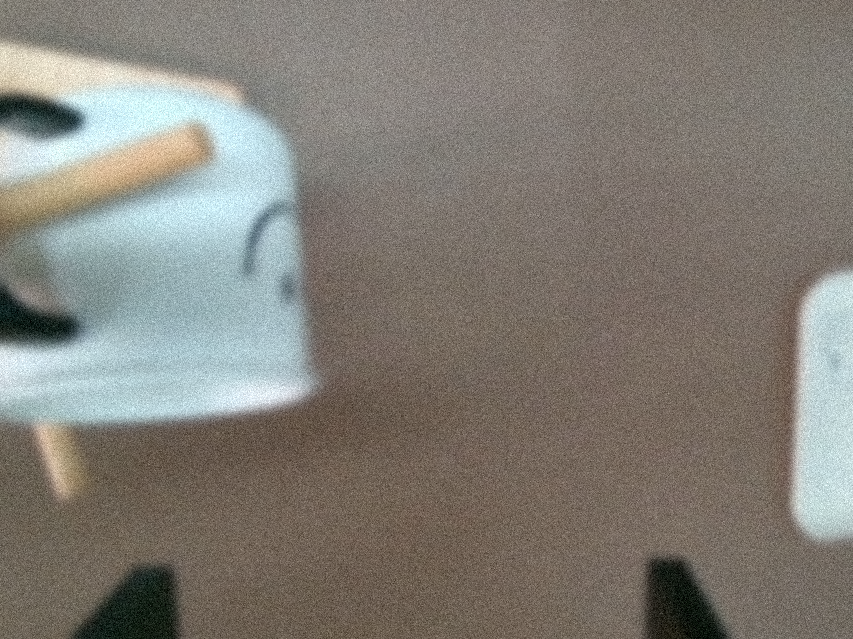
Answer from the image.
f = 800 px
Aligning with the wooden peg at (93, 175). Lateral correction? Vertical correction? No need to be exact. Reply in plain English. 3 inches left and 3 inches up in the gripper's own frame.
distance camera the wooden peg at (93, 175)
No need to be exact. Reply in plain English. Estimated at 7 inches.
